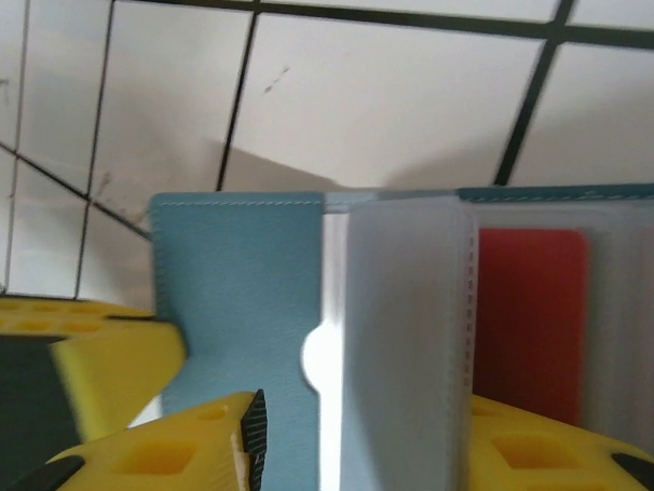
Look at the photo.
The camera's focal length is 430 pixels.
What's the camera's distance to the spot at (435, 393), in mm?
70 mm.
Quick one: depth of the spot at (500, 337), in mm?
92 mm.
Of the red card seen at (529, 315) and the spot at (98, 83), which has the smaller depth?
The red card seen at (529, 315).
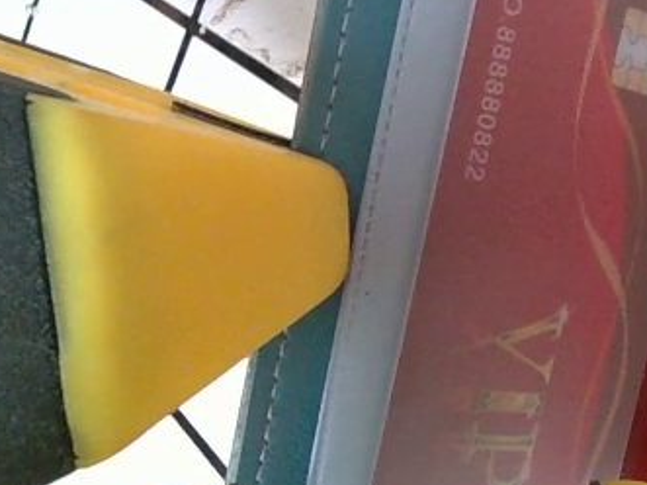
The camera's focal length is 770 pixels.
What's the camera's distance to the card holder seen at (309, 352), in mm?
96 mm.
Quick one: depth of the red VIP credit card seen at (554, 235), in mm?
105 mm.
Of the spot at (589, 178) and the spot at (45, 278), which has the smaller depth?
The spot at (45, 278).
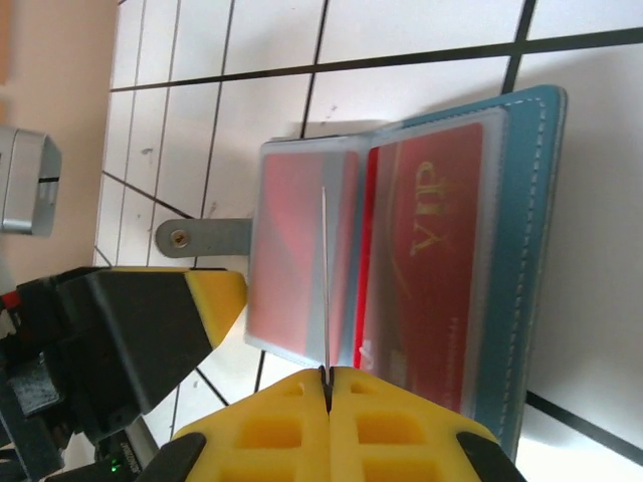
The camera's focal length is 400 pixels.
What's the camera's distance to the spot at (299, 353), in mm?
163 mm.
Quick one: depth of the teal cover seen at (527, 252), in mm?
95 mm.
Of the spot at (612, 367) and the spot at (244, 78), which has the smaller depth?
The spot at (612, 367).
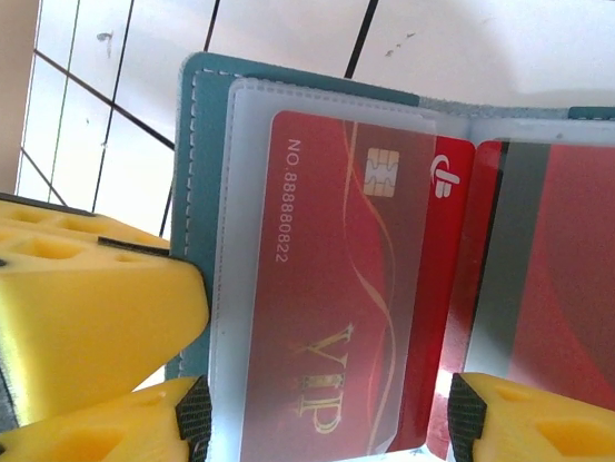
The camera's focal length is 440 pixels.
What's the camera's distance to the red card seen at (331, 298), in mm?
104 mm.
Quick one: depth of the spot at (225, 224), in mm?
93 mm.
